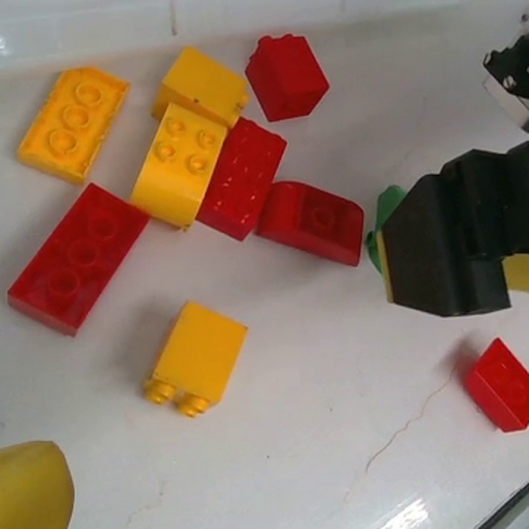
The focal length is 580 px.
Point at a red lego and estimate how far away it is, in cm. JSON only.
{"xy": [57, 289], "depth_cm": 24.5}
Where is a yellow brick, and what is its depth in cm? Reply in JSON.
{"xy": [60, 145], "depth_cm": 28.0}
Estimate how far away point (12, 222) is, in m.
0.27
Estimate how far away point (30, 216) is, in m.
0.27
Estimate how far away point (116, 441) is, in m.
0.26
